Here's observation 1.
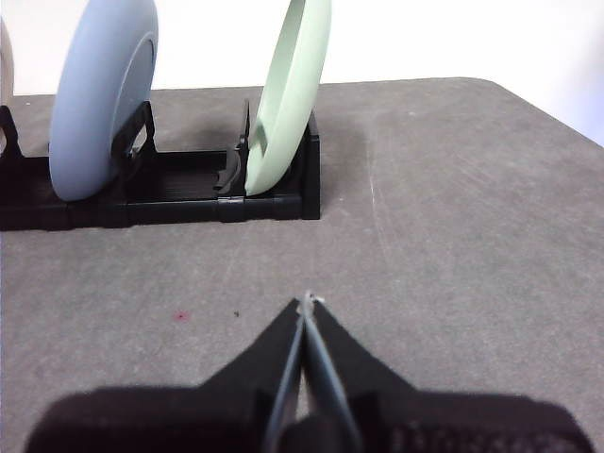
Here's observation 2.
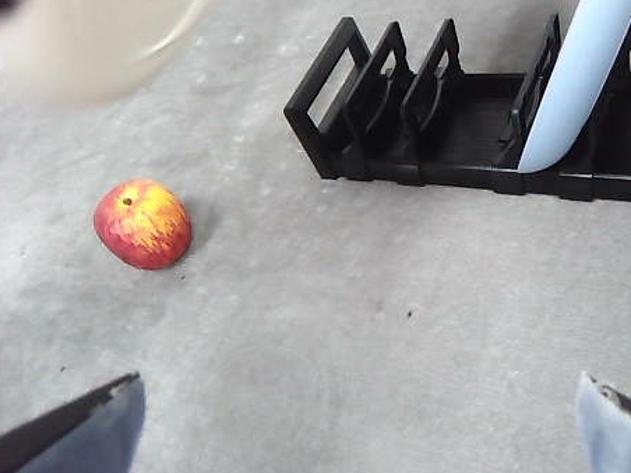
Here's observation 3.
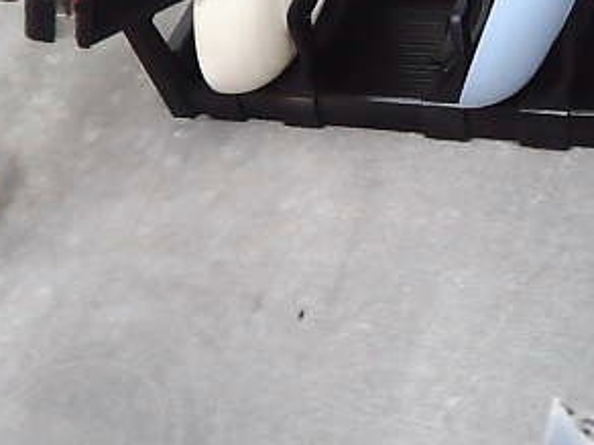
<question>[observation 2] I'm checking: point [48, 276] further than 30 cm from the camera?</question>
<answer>Yes</answer>
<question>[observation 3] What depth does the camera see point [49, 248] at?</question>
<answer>51.5 cm</answer>
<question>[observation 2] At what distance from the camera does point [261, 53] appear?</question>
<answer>72.2 cm</answer>
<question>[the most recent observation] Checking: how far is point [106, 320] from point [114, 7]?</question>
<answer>17.0 cm</answer>
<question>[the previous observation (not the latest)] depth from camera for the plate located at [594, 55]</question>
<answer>32.3 cm</answer>
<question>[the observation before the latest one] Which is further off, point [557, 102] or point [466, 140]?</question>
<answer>Point [466, 140]</answer>
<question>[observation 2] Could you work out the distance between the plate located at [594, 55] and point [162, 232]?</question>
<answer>35.4 cm</answer>
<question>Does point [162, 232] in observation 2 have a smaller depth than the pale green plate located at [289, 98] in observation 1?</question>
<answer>No</answer>
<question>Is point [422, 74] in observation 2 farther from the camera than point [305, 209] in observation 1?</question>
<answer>Yes</answer>
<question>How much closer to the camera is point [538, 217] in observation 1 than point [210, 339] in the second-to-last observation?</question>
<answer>11.2 cm</answer>
